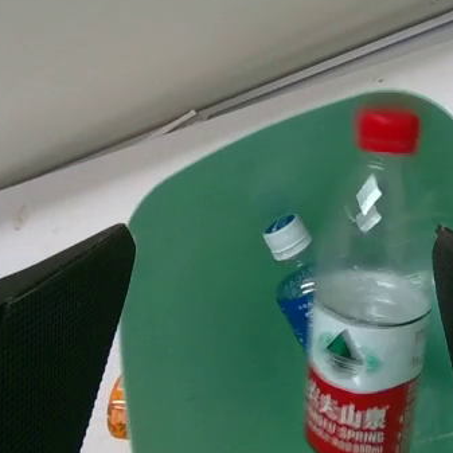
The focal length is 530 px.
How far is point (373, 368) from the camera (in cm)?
29.9
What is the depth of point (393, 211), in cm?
30.8
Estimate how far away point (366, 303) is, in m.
0.306
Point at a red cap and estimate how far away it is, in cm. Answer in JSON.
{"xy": [385, 129], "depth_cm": 26.0}
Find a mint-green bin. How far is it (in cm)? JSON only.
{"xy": [214, 360], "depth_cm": 33.3}
